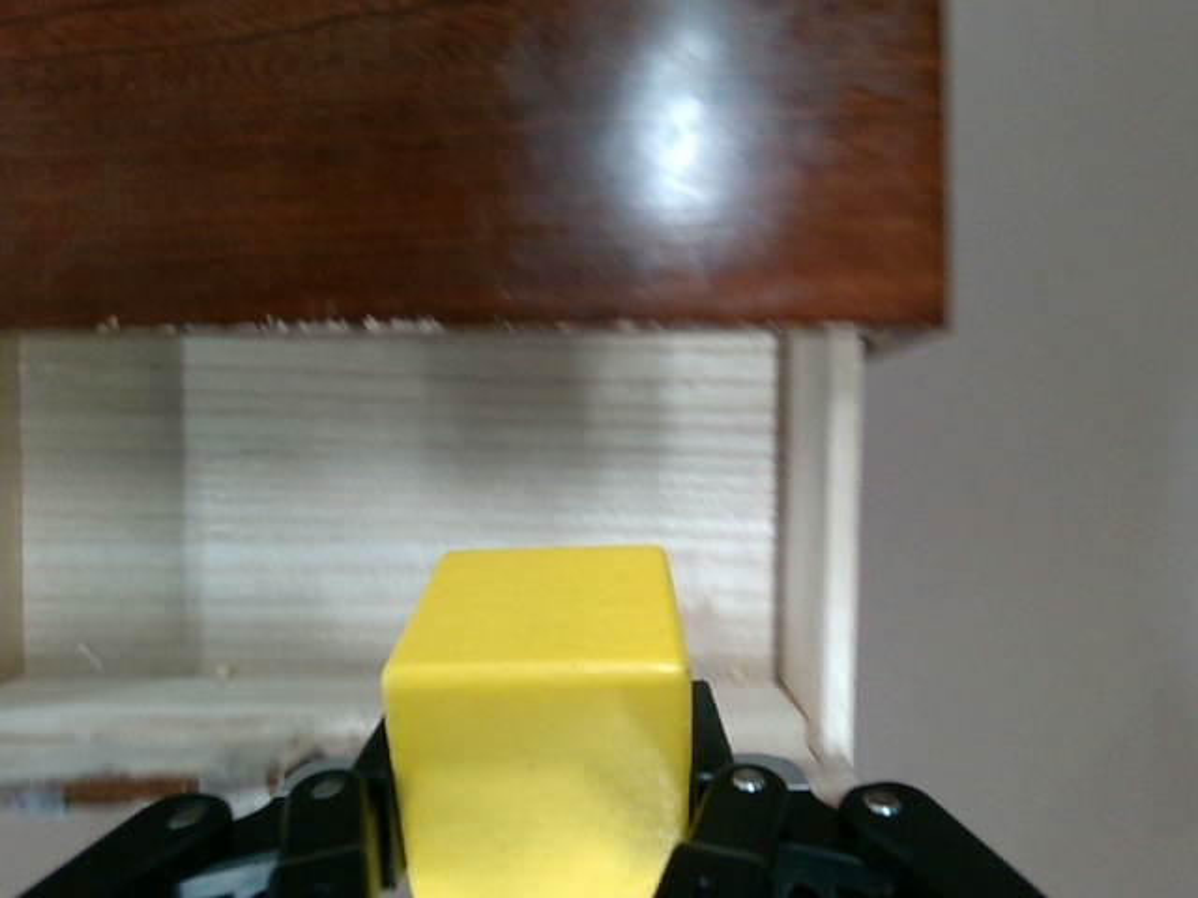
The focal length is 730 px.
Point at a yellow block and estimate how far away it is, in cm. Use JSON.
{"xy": [538, 678], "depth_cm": 11.8}
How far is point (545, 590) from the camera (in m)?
0.144
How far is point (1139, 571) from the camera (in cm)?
40.3
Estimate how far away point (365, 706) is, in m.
0.261
